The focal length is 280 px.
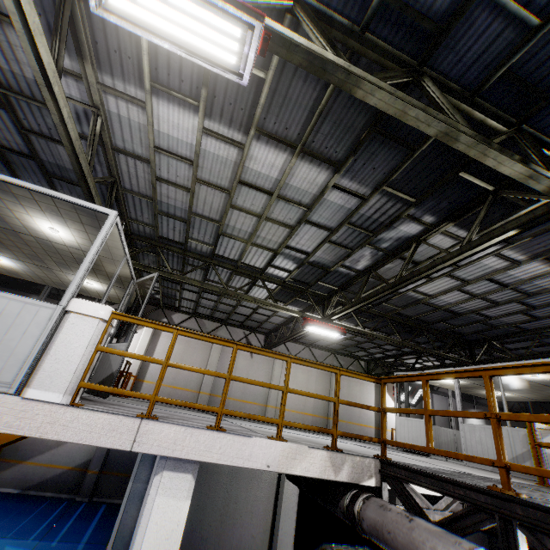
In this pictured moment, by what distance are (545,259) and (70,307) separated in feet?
33.4

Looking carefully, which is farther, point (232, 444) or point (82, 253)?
point (82, 253)

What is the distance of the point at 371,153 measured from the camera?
5199mm

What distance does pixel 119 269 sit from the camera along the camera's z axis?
19.5ft

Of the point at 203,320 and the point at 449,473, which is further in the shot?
the point at 203,320

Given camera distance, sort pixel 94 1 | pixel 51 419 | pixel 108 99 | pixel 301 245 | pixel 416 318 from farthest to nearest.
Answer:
pixel 416 318 → pixel 301 245 → pixel 108 99 → pixel 51 419 → pixel 94 1

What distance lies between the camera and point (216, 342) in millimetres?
4574

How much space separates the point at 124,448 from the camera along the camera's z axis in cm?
361

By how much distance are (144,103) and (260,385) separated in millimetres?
5429

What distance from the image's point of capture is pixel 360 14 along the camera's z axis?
3.51m

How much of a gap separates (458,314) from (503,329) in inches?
95.2

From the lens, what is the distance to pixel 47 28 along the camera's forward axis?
4262mm

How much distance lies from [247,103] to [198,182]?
239 centimetres

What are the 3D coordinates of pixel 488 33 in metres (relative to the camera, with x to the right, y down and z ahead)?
(2.69, -3.04, 3.46)

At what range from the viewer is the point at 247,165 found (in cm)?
596

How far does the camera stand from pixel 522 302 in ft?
29.4

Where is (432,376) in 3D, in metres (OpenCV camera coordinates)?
(2.45, 1.58, 4.27)

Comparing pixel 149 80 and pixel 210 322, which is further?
pixel 210 322

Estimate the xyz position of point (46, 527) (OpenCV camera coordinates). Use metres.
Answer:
(-7.68, 8.49, 9.26)

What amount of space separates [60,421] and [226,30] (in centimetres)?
487

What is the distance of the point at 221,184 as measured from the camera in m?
6.59

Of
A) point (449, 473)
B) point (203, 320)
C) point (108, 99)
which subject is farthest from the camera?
point (203, 320)

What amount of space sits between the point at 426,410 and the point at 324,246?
4.96 m
